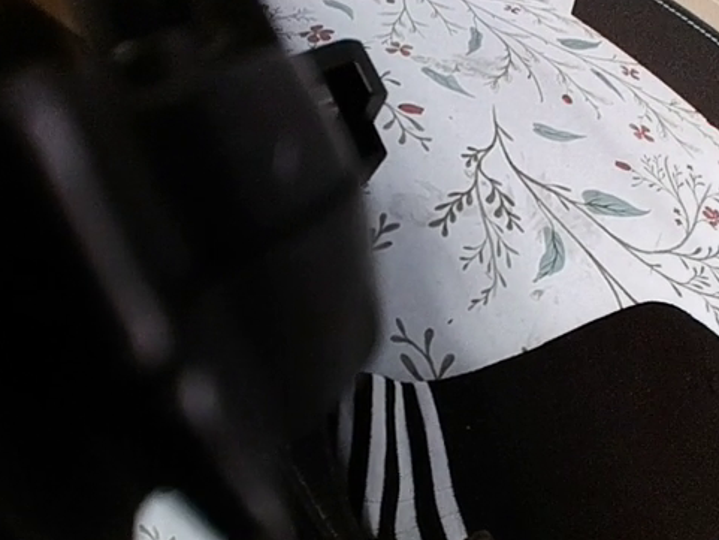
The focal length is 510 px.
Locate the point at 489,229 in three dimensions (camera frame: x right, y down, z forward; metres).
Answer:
(0.047, -0.015, 0.181)

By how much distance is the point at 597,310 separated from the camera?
16.3 centimetres

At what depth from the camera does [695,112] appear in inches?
9.59

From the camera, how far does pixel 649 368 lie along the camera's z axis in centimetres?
14.1

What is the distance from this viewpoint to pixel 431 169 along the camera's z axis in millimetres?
198

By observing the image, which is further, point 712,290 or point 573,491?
point 712,290

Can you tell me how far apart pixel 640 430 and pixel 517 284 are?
63mm

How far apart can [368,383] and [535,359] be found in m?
0.05

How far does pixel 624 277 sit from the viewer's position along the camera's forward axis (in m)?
0.17

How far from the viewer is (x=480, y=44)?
0.856ft

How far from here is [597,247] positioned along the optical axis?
0.18 meters

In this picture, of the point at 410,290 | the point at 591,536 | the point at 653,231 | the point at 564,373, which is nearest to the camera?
the point at 591,536

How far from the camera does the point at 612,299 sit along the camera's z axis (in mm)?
166

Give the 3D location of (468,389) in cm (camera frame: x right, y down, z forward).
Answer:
(3.1, 3.4, 14.1)

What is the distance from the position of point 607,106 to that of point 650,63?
2.77 inches

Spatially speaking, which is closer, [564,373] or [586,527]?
[586,527]

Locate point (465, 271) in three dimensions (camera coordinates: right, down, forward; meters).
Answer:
(0.036, 0.000, 0.170)

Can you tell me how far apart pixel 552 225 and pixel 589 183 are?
0.04 metres

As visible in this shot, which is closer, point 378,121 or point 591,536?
point 591,536

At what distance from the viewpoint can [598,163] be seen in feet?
0.68

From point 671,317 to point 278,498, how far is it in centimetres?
13.8

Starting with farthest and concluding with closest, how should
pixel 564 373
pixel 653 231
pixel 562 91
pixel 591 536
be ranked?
pixel 562 91 → pixel 653 231 → pixel 564 373 → pixel 591 536

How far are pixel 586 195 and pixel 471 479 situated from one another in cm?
12.9
